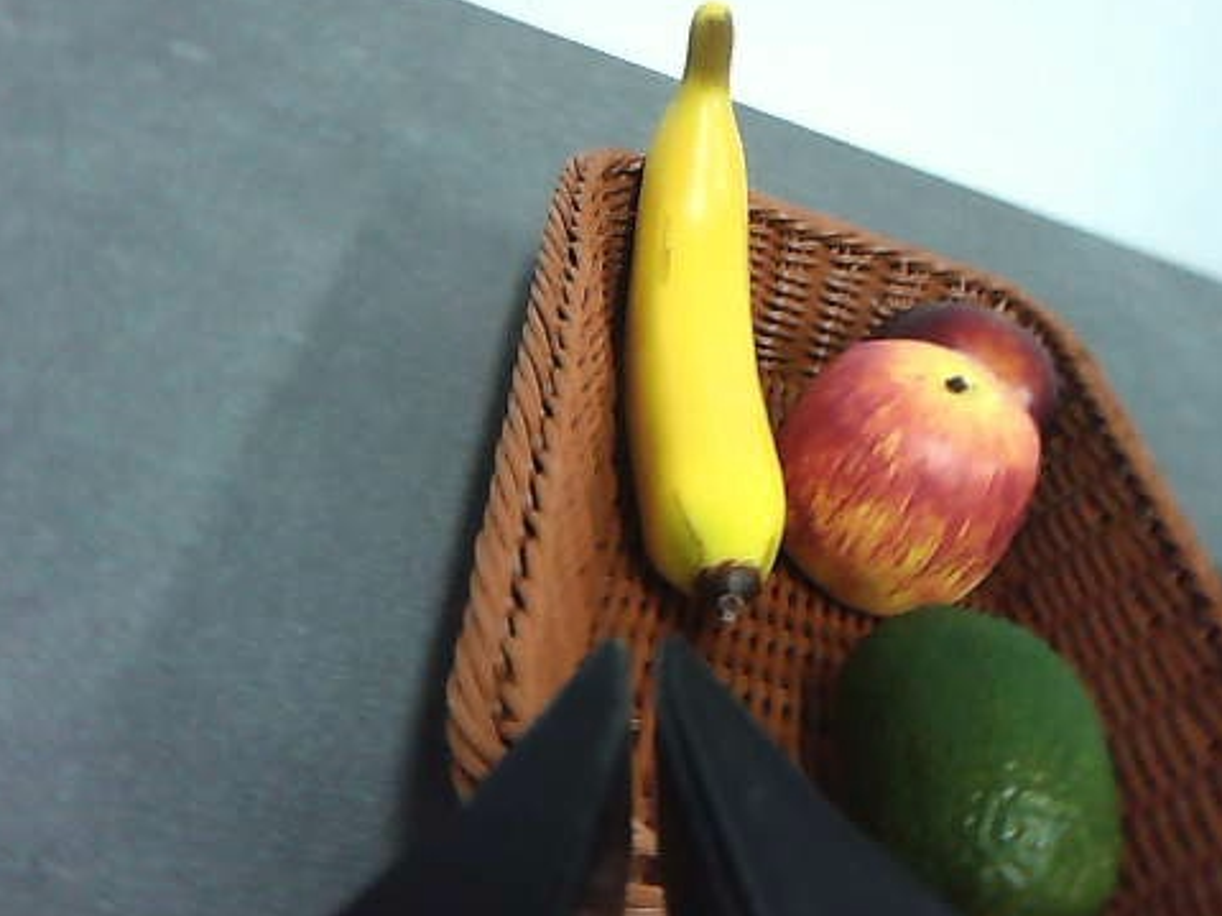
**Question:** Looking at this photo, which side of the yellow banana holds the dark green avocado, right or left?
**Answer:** right

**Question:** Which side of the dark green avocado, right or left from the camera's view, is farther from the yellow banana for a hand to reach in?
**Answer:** right

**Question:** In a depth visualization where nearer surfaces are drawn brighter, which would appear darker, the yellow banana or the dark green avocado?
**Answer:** the yellow banana

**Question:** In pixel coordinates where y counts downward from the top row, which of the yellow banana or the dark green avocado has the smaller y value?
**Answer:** the yellow banana

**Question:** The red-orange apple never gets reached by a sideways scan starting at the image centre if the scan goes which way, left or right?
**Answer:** left

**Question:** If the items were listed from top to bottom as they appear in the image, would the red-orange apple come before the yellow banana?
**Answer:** no

